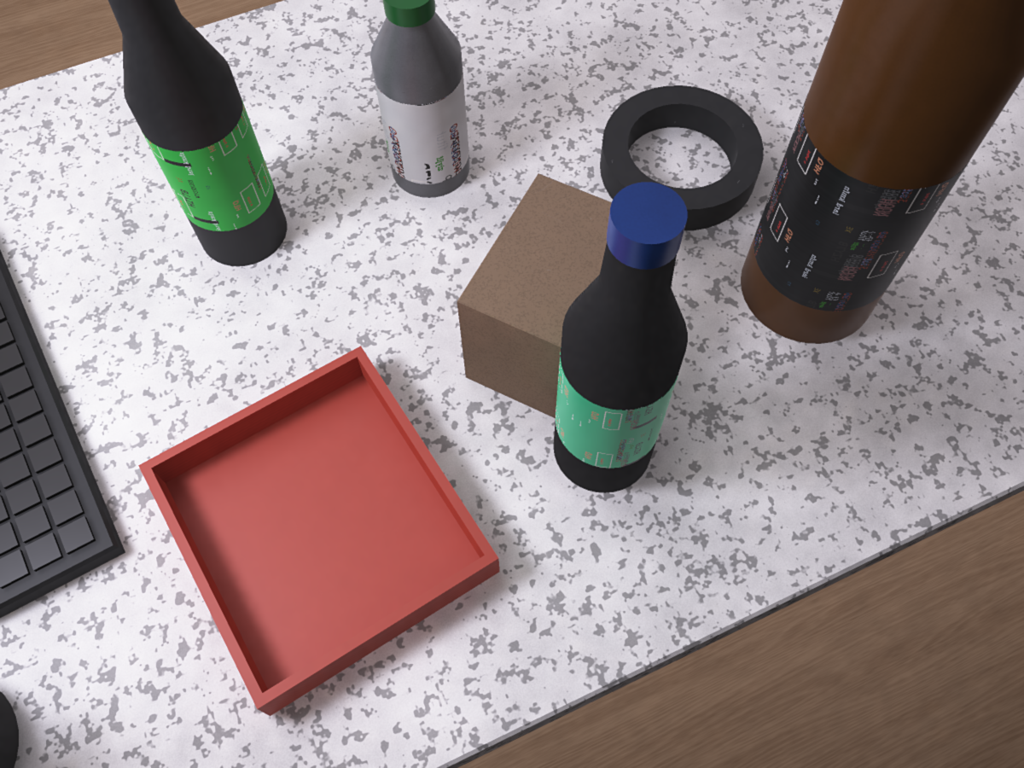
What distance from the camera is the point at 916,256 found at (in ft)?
2.053

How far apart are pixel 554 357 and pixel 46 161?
423 millimetres

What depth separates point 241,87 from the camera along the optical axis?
702 mm

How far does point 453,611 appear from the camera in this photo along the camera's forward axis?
20.46 inches

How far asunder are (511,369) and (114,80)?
41.0cm

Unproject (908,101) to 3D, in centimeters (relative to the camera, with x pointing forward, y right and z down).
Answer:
(41.0, 17.6, -12.5)

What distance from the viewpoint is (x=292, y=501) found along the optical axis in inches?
21.54

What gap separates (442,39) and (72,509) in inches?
13.78

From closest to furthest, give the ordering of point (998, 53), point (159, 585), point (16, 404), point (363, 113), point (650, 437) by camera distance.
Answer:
point (998, 53) → point (650, 437) → point (159, 585) → point (16, 404) → point (363, 113)

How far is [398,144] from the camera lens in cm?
61.1

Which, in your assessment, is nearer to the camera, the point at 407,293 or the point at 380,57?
the point at 380,57

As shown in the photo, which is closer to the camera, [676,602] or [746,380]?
[676,602]

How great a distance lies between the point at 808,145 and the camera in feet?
1.562

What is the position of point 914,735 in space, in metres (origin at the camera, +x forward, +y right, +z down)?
(1.347, 0.587, 0.512)

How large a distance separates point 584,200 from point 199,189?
231 millimetres

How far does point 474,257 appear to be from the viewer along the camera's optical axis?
0.629 m

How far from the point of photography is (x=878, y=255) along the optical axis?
50.9 cm
